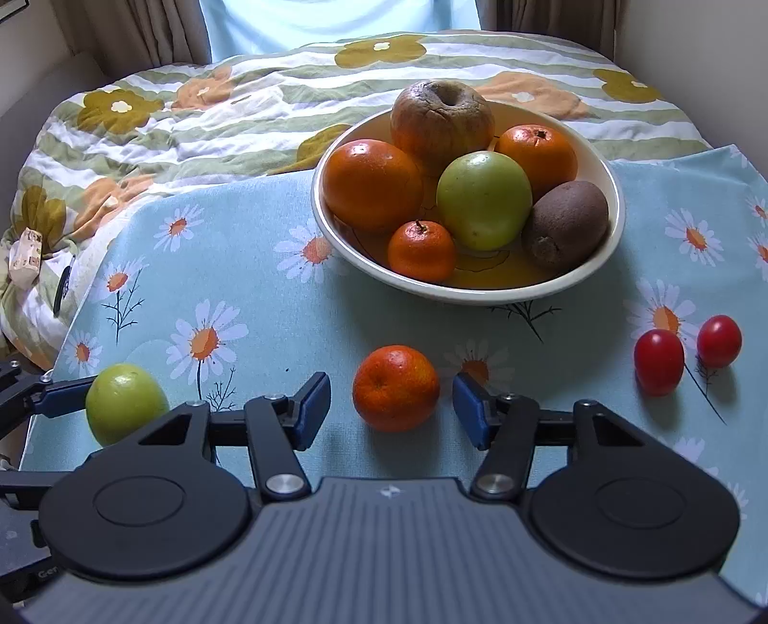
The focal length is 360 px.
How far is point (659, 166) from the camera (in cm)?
24.9
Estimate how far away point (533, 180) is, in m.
0.197
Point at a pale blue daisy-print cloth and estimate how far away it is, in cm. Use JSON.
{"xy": [250, 269], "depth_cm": 22.8}
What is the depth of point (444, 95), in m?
0.209
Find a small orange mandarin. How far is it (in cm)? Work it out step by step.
Pixel: (396, 388)
Edge pixels: (396, 345), (396, 432)
Apparent span = 432 - 345 = 87 px
Real span ~ 3.8 cm
Depth = focal length * real span / apparent span = 360 * 3.8 / 87 = 15.7 cm
